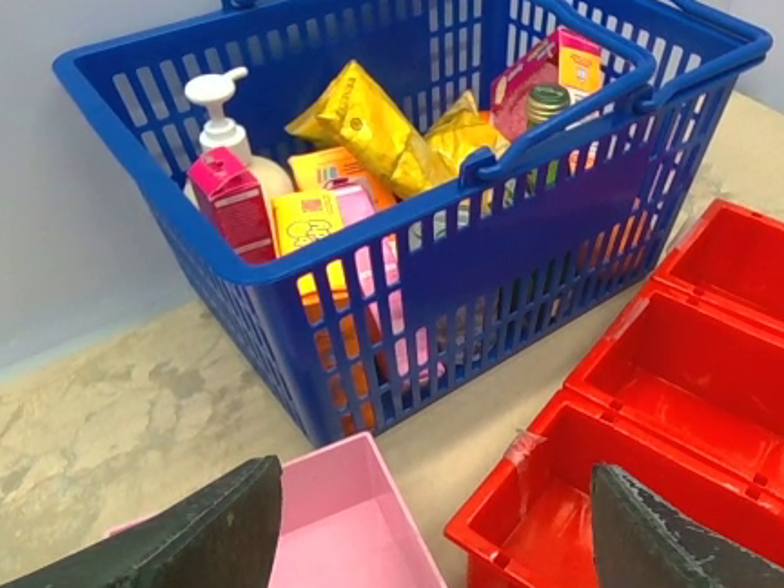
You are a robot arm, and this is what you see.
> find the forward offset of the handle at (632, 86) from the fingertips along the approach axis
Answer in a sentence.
The remaining forward travel before the fingers are even with the handle at (632, 86) is 0.292 m.
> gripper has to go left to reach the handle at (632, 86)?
no
